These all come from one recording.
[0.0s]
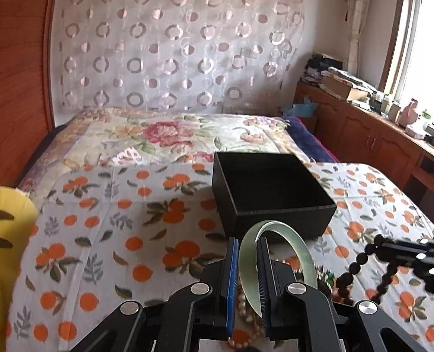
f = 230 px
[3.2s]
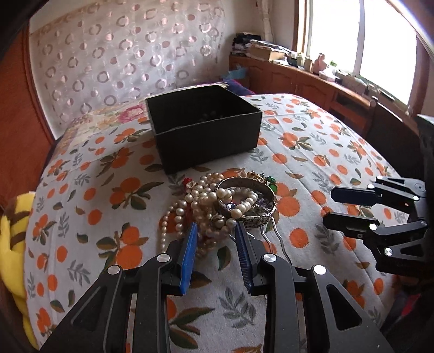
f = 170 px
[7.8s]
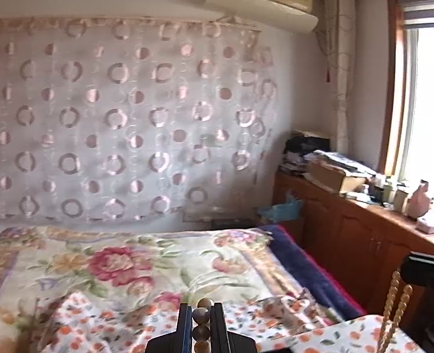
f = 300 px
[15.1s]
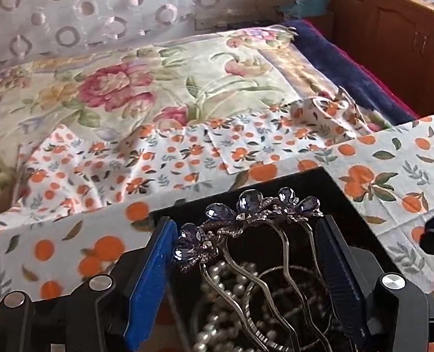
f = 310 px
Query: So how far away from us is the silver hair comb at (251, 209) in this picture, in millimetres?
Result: 128
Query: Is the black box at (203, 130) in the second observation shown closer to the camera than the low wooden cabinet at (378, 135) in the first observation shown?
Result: yes
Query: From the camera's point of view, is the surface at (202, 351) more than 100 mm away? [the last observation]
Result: yes
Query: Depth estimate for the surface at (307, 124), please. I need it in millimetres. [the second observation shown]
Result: 286
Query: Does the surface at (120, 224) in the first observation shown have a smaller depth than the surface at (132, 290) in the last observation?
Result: no
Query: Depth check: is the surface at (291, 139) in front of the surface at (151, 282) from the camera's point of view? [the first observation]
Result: no
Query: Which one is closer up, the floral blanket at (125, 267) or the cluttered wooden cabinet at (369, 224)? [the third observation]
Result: floral blanket
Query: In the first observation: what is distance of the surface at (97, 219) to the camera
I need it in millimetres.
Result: 266
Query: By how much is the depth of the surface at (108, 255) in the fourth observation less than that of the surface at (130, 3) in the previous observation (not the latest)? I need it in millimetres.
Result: 1576
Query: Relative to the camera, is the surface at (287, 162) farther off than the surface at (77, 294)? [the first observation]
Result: yes
